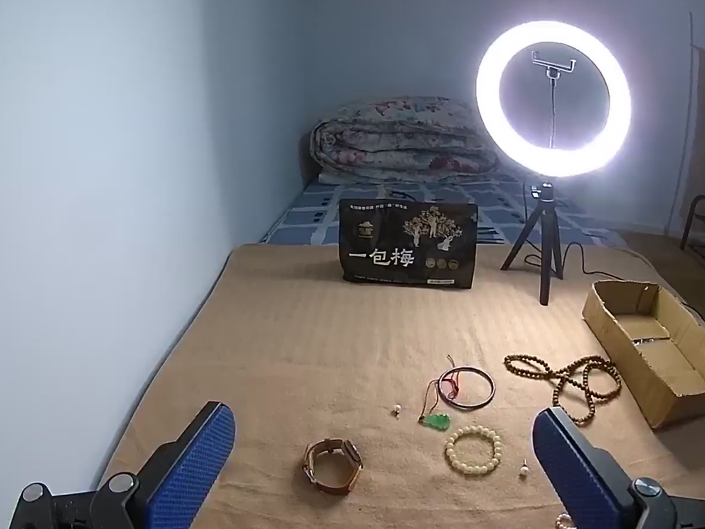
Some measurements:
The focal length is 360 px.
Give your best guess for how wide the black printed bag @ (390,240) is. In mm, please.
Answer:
~142 millimeters
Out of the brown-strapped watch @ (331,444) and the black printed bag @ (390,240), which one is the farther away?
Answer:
the black printed bag
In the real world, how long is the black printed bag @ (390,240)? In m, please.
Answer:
~0.233 meters
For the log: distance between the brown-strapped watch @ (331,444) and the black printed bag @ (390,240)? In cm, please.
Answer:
~37.0 centimeters
